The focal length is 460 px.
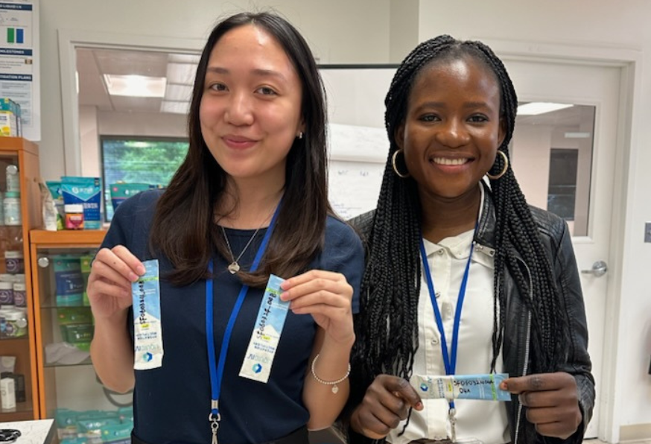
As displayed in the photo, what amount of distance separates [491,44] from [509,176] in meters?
1.71

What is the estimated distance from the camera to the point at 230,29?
920 mm

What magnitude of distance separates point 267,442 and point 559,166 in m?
2.58

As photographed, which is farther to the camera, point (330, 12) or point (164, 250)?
point (330, 12)

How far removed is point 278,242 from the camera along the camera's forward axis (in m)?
0.95

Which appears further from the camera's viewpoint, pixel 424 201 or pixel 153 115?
pixel 153 115

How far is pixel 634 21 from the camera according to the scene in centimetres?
269

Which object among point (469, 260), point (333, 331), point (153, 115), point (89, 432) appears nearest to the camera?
point (333, 331)

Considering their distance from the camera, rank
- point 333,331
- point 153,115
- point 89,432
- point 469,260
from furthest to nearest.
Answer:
point 153,115 > point 89,432 > point 469,260 > point 333,331

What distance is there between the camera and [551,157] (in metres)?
2.79

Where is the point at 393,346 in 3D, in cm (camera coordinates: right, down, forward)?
(15, 28, 103)

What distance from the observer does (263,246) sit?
949 mm

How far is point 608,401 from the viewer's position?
289cm

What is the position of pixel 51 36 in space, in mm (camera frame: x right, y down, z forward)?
(-1392, -945, 2326)

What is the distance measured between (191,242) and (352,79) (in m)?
1.66

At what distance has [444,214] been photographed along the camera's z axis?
109cm

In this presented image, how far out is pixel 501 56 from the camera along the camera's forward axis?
257 centimetres

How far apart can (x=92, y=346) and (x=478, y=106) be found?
0.98m

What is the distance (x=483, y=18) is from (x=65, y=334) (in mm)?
2717

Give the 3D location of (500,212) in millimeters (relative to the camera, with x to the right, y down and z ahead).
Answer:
(417, -22, 1088)

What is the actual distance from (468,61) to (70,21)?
2.20 meters

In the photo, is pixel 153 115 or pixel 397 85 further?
pixel 153 115

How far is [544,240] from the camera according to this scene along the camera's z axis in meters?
1.06
